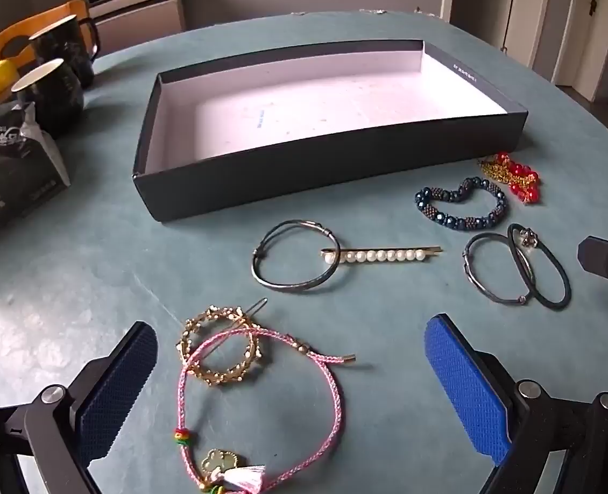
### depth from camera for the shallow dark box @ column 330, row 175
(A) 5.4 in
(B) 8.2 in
(B)

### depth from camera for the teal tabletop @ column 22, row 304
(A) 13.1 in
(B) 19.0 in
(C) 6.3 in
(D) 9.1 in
(C)

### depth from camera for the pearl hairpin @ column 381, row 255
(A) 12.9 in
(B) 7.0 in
(B)

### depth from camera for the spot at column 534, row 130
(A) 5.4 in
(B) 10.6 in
(B)

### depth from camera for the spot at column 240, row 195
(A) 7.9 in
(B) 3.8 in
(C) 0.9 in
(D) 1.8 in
(A)

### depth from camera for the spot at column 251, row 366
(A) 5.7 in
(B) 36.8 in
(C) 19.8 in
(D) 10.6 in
(A)

